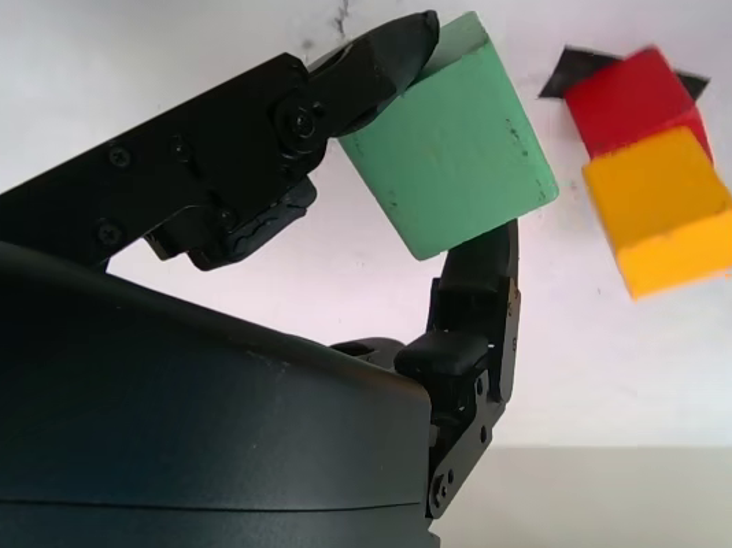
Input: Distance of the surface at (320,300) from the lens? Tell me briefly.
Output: Its depth is about 40.8 centimetres.
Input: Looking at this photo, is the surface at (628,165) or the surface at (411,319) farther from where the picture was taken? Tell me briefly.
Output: Farther: the surface at (411,319)
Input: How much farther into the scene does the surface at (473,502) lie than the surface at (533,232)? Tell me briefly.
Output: Approximately 41.6 centimetres.
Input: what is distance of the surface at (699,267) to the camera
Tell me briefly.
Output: Approximately 21.7 centimetres.
